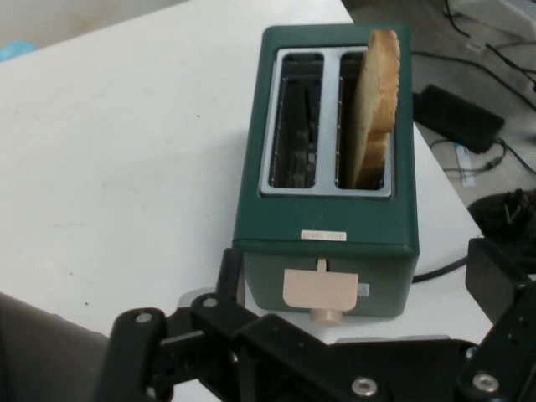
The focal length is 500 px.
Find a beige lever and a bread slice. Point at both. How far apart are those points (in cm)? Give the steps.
Beige lever: at (320, 290), depth ≈ 33.7 cm
Bread slice: at (374, 104), depth ≈ 34.2 cm
Difference in the image plane ≈ 13.0 cm
Depth difference = 34.2 - 33.7 = 0.5 cm
Straight-line distance = √(difference in the image plane² + depth difference²) = √(13.0² + 0.5²) = 13.0 cm
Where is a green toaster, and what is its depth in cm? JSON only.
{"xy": [327, 260], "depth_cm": 34.7}
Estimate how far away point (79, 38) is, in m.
0.717
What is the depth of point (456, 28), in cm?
136.2
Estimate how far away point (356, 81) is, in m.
0.432
